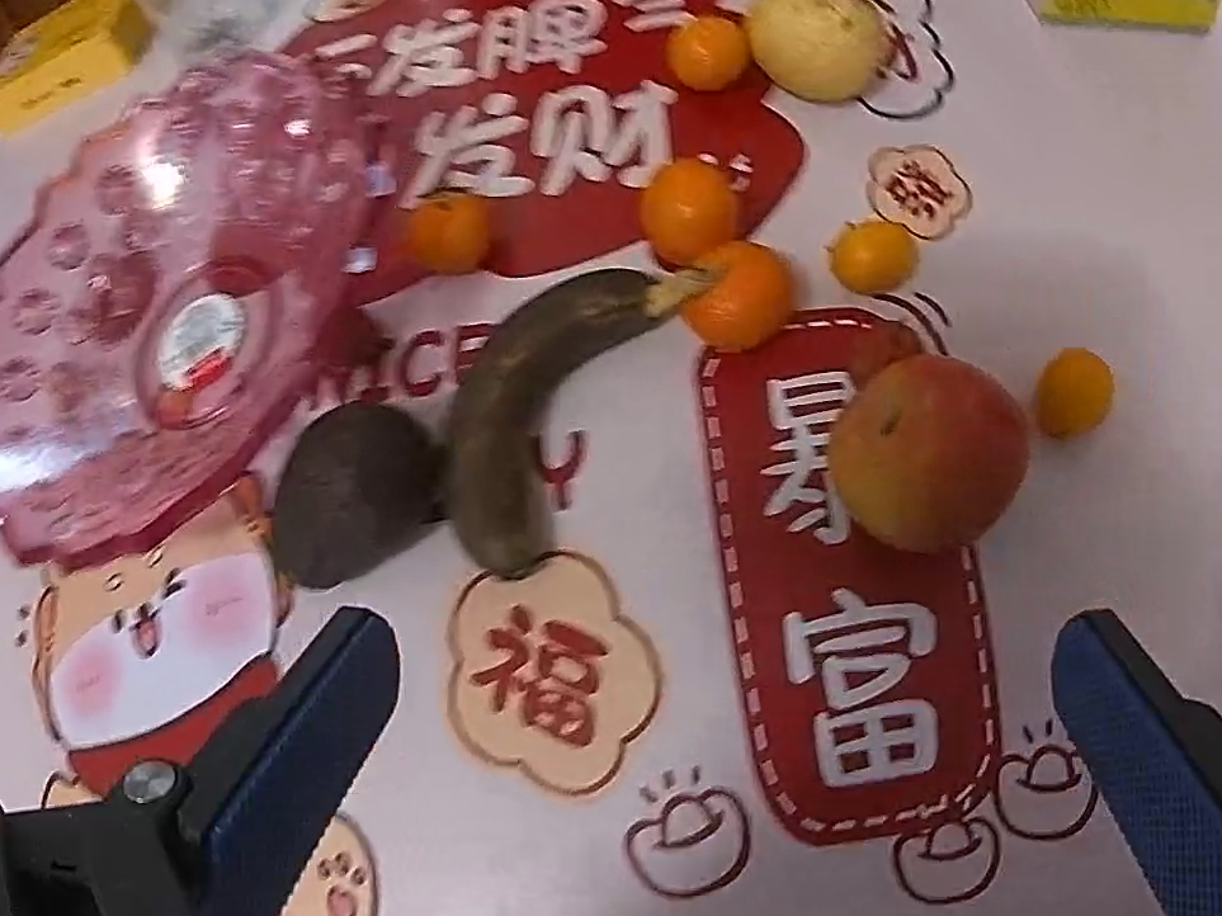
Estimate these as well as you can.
[request] To start with the rightmost of the two items in the image, which should the arm pick up, the red apple at <928, 452> or the dark avocado at <354, 480>? Return JSON.
[reply] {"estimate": "the red apple"}
[request] To crop the blackened banana at <529, 412> out of this picture while leaving the pale pear at <821, 36> in, which edge, left or right, should the crop come from? Return JSON.
[reply] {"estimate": "left"}
[request] To keep the pale pear at <821, 36> in view, which half of the photo should you cover, the left or right? Return JSON.
[reply] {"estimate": "left"}
